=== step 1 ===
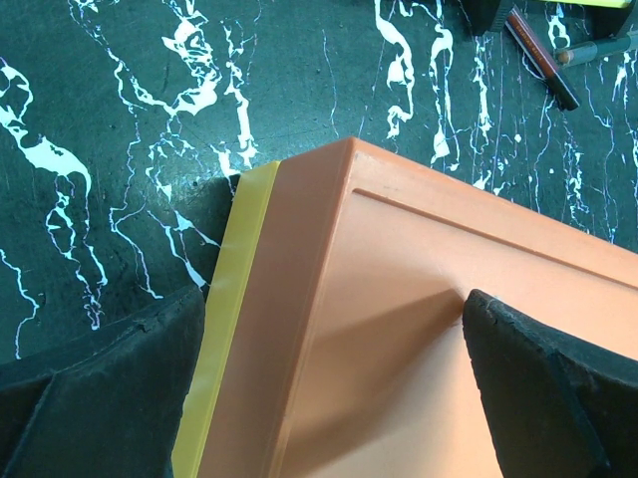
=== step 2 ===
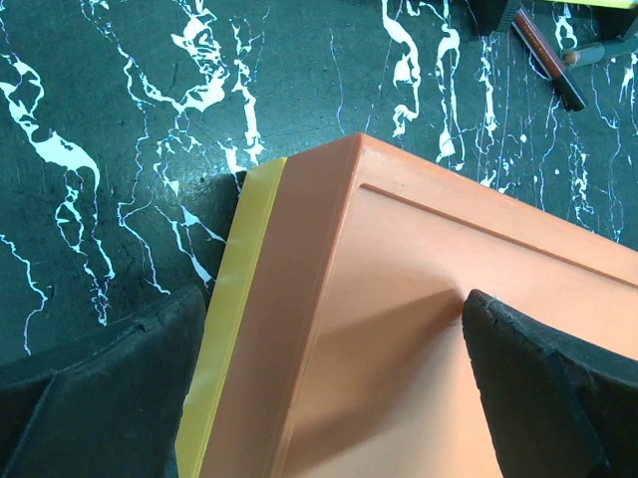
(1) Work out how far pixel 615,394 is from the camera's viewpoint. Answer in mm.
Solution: approx. 67 mm
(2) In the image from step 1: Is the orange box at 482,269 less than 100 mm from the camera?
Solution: no
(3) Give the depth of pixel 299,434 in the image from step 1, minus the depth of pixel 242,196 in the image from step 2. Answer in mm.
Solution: -113 mm
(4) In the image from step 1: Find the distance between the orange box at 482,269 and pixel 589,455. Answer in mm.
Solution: approx. 81 mm
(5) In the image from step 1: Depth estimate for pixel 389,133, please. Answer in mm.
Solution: approx. 298 mm
